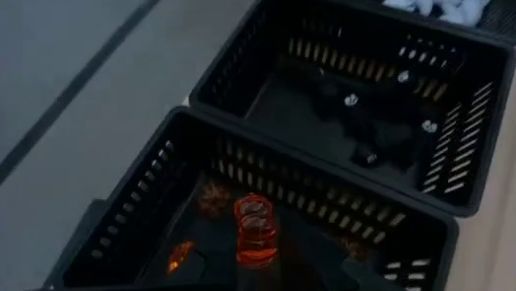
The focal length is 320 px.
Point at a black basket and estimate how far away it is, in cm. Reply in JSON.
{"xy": [309, 36], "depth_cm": 23.0}
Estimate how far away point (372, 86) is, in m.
0.23
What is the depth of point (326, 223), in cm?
19.1
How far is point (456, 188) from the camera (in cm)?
16.0
